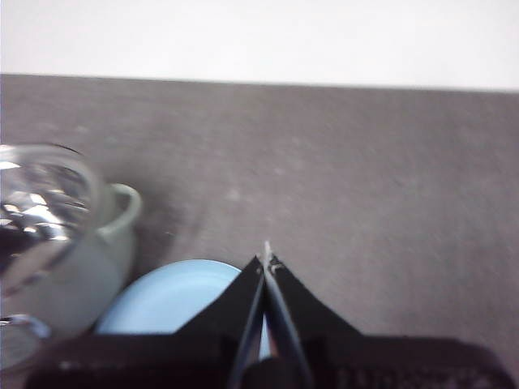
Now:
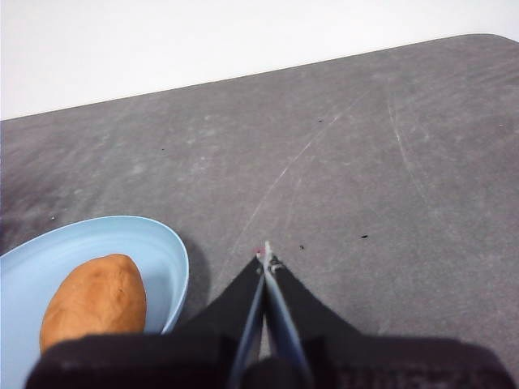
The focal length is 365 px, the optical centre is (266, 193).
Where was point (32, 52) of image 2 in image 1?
[146, 25]
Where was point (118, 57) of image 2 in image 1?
[224, 45]
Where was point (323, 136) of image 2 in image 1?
[399, 207]
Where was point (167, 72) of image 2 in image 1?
[265, 67]
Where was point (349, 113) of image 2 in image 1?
[428, 181]
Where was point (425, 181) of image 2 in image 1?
[474, 297]
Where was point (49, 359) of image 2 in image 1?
on the gripper
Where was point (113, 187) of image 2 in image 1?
[215, 210]
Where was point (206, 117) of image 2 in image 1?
[296, 141]
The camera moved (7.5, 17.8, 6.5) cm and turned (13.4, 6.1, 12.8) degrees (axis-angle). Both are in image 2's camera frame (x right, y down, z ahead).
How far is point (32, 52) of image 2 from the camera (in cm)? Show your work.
Same point in image 1: (146, 25)
Lens distortion: small
Without the rotation = (146, 25) rotated by (-13.4, -6.1, -12.8) degrees = (87, 148)
Parallax in y = 148 - 52 = 96 px
Pixels from centre = 148 - 193 = -45 px
Depth = (focal length · move down - pixels from centre · move ahead) / parallax = (365 · 17.8 - (-45) · 6.5) / 96 = (6497 - (-292.5)) / 96 = 6789.5 / 96 = 70.7 cm
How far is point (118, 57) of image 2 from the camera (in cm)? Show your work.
Same point in image 1: (224, 45)
Lens distortion: small
Without the rotation = (224, 45) rotated by (-13.4, -6.1, -12.8) degrees = (166, 151)
Parallax in y = 151 - 57 = 94 px
Pixels from centre = 151 - 193 = -42 px
Depth = (focal length · move down - pixels from centre · move ahead) / parallax = (365 · 17.8 - (-42) · 6.5) / 94 = (6497 - (-273)) / 94 = 6770 / 94 = 72.0 cm
